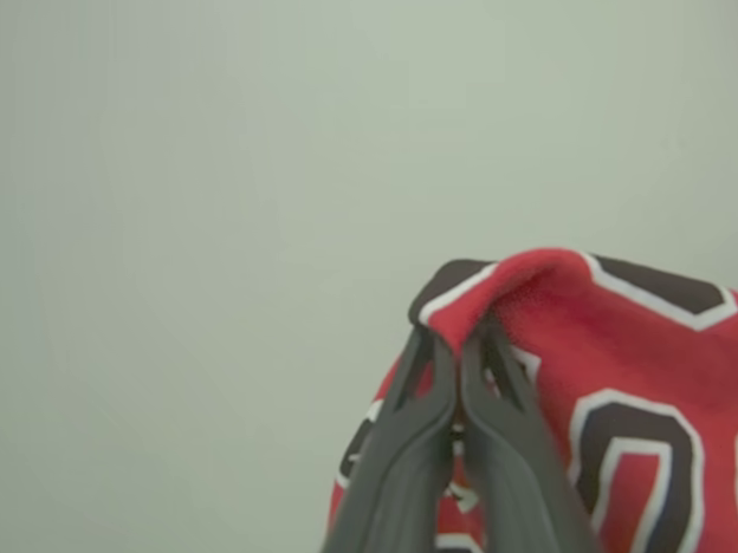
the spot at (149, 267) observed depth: 28.5 in
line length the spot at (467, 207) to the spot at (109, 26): 19.5 in
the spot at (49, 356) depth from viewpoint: 27.4 in
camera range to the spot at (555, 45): 33.6 in
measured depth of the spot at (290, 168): 30.1 in
